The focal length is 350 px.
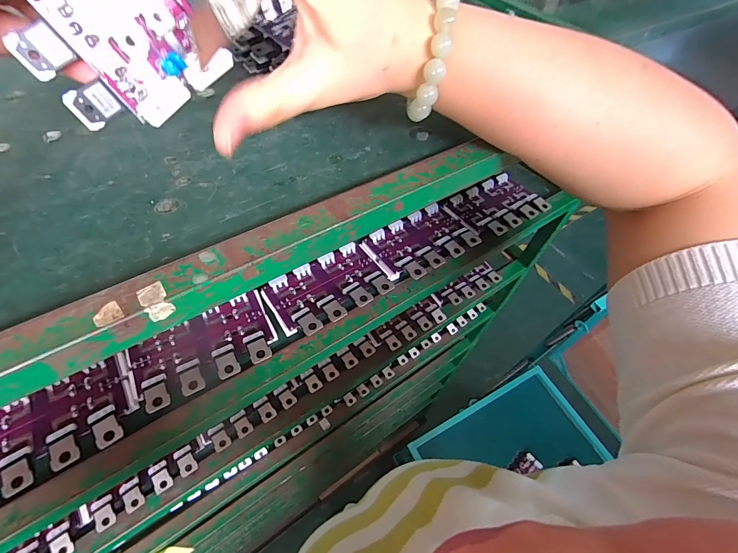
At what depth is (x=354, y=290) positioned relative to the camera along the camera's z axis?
31.0 centimetres

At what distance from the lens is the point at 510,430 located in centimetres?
108.6

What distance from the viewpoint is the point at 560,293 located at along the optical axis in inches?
71.86

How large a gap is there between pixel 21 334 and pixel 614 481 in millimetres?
301

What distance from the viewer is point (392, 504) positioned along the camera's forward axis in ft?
0.943

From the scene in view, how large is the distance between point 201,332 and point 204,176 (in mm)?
136

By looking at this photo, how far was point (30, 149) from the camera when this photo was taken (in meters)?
0.217

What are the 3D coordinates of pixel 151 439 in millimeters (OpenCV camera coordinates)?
(-150, 113, 245)

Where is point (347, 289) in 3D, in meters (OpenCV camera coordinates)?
(-0.019, 0.012, 0.315)

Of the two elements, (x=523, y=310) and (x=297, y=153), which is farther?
(x=523, y=310)

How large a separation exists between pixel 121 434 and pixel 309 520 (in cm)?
122.7

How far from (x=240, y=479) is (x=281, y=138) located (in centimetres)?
45.1

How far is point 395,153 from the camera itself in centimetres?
23.3

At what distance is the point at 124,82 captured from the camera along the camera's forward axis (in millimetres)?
161

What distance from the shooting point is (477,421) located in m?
1.092

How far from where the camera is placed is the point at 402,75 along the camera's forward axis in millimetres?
188

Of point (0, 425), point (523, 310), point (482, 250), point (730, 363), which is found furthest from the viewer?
point (523, 310)

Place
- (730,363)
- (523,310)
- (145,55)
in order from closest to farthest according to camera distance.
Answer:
1. (145,55)
2. (730,363)
3. (523,310)

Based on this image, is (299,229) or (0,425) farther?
(0,425)

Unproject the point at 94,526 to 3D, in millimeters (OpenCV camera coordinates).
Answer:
(-248, 226, 321)

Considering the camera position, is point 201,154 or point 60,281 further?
point 201,154

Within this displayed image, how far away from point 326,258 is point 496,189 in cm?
22.5

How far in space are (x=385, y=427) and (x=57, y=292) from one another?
3.079 feet
